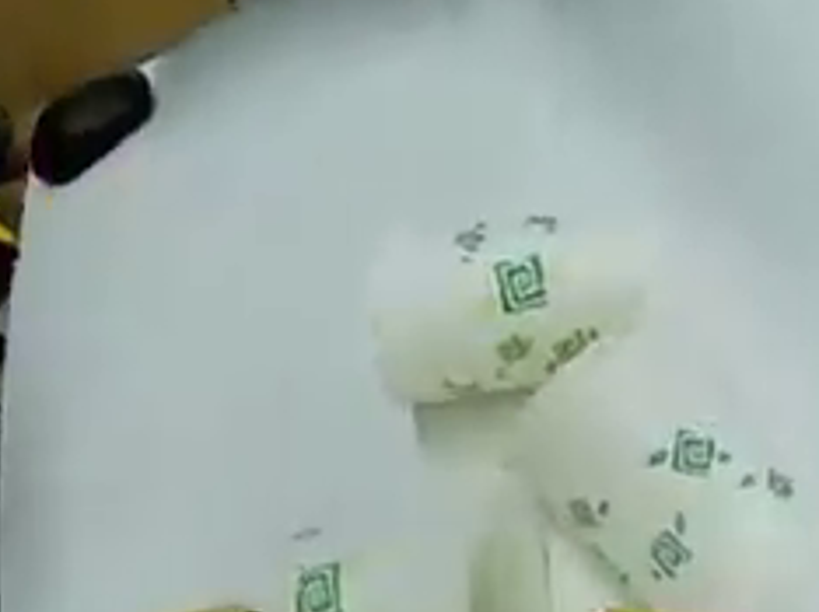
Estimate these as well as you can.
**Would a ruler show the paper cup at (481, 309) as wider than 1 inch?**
Yes.

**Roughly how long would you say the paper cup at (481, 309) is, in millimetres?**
90 millimetres.

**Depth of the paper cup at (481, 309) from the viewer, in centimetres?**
23.8 centimetres.

